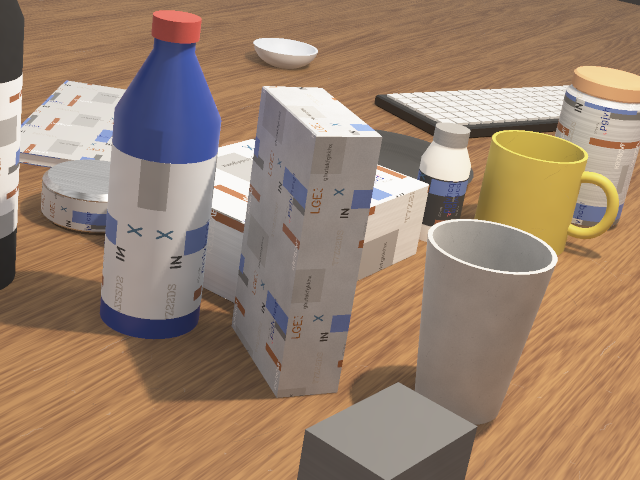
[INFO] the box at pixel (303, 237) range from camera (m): 0.631
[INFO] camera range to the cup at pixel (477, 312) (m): 0.638
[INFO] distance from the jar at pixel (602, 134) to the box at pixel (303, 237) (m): 0.454
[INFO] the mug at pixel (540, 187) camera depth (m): 0.919
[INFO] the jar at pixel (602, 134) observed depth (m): 0.985
